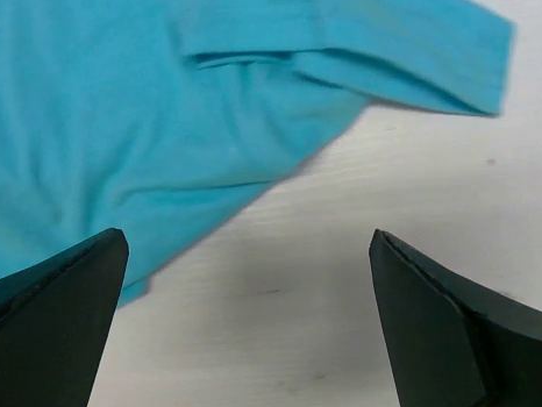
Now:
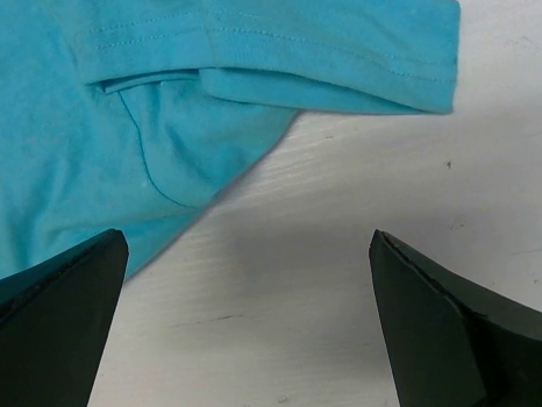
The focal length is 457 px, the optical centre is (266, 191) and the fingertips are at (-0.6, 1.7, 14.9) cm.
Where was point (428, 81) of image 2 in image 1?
[484, 86]
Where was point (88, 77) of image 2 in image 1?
[192, 49]
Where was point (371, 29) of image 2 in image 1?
[444, 36]
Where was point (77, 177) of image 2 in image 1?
[160, 141]
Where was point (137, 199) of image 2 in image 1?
[223, 163]
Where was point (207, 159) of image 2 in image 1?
[292, 133]
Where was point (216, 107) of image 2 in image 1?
[307, 87]
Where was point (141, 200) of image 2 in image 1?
[226, 164]
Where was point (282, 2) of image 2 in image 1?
[379, 4]
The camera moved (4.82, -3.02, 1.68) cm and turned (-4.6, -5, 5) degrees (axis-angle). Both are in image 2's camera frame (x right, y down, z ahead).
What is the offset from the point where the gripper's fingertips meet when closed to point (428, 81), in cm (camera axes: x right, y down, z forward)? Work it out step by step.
Match in image 1: (484, 86)
Lens distortion: small
Without the rotation = (484, 86) rotated by (4.6, 5, -5) degrees = (529, 19)
Shift in x = 529 - 428 = 101 px
Pixels from centre = 529 - 266 = 263 px
Depth = (focal length · move right - pixels from centre · move ahead) / shift = (457 · 4.82 - 263 · 1.68) / 101 = (2202.74 - 441.84) / 101 = 1760.9 / 101 = 17.4 cm
Right of the camera = (x - centre x) · depth / focal length = (428 - 266) · 17.4 / 457 = 6.2 cm
Down from the camera = (y - centre y) · depth / focal length = (81 - 191) · 17.4 / 457 = -4.2 cm
From the fingertips = (right, down, depth) - fingertips = (6.2, -4.2, 17.4) - (-0.6, 1.7, 14.9) = (6.8, -5.9, 2.5) cm
Would closing now pinch that exact spot? no
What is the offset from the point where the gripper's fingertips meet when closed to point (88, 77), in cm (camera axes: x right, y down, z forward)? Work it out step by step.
Match in image 1: (192, 49)
Lens distortion: small
Without the rotation = (192, 49) rotated by (4.6, 5, -5) degrees = (217, 15)
Shift in x = 217 - 88 = 129 px
Pixels from centre = 217 - 266 = -49 px
Depth = (focal length · move right - pixels from centre · move ahead) / shift = (457 · 4.82 - (-49) · 1.68) / 129 = (2202.74 - (-82.32)) / 129 = 2285.06 / 129 = 17.7 cm
Right of the camera = (x - centre x) · depth / focal length = (88 - 266) · 17.7 / 457 = -6.9 cm
Down from the camera = (y - centre y) · depth / focal length = (77 - 191) · 17.7 / 457 = -4.4 cm
From the fingertips = (right, down, depth) - fingertips = (-6.9, -4.4, 17.7) - (-0.6, 1.7, 14.9) = (-6.3, -6.1, 2.8) cm
Would closing now pinch that exact spot? no
